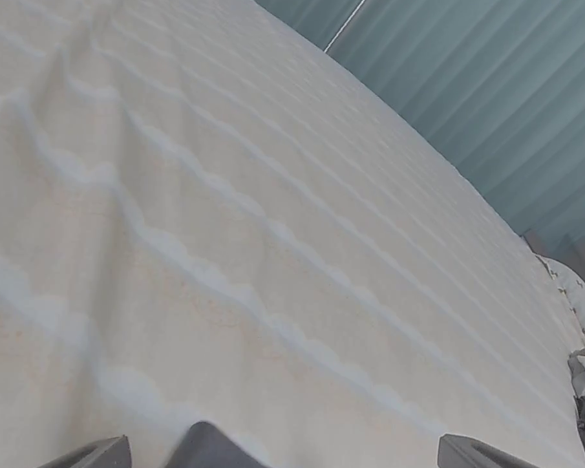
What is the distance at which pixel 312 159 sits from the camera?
1.215 ft

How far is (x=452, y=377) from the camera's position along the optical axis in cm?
26.6

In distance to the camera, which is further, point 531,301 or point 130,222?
point 531,301

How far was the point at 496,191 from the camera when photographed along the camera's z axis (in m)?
1.498

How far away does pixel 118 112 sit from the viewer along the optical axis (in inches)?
8.60

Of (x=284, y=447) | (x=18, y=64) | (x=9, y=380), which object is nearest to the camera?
(x=9, y=380)

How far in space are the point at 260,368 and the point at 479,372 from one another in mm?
264

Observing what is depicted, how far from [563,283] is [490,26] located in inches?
41.83

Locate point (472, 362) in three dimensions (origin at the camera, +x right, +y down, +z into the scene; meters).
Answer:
(0.188, 0.129, 0.306)

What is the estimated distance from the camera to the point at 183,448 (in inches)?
4.34

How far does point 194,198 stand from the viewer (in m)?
0.214

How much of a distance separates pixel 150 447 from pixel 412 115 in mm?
1572

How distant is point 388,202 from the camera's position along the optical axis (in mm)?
432

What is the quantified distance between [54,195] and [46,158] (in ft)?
0.092

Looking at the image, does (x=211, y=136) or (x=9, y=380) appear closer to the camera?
(x=9, y=380)

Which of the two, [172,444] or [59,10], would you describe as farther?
[59,10]

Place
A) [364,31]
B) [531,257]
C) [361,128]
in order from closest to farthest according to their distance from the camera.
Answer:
[361,128]
[531,257]
[364,31]

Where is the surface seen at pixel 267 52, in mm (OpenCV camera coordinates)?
(-45, -342, 599)

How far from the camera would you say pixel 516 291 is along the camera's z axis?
0.623m

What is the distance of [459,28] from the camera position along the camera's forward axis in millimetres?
1193

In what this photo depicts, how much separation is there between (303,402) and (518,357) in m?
0.407

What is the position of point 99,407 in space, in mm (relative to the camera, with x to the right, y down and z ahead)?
(-73, 63, 104)

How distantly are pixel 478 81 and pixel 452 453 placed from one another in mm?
1586
